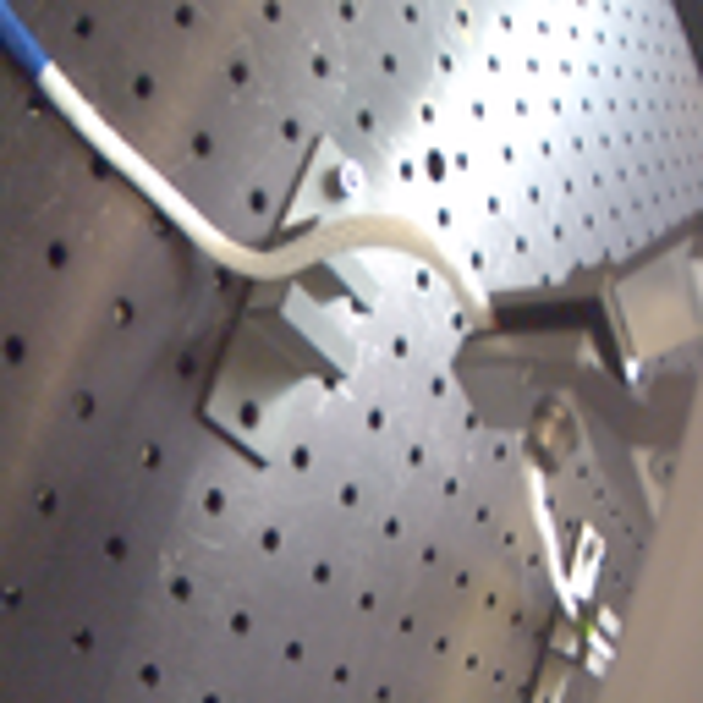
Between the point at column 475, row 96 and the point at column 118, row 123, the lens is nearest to the point at column 118, row 123.
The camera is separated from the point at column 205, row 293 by 184 mm.
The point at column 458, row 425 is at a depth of 256 mm.
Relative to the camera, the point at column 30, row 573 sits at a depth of 149 mm.
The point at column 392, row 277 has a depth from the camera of 232 mm.
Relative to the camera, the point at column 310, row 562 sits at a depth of 209 mm.
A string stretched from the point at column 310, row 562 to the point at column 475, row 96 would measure 178 mm.
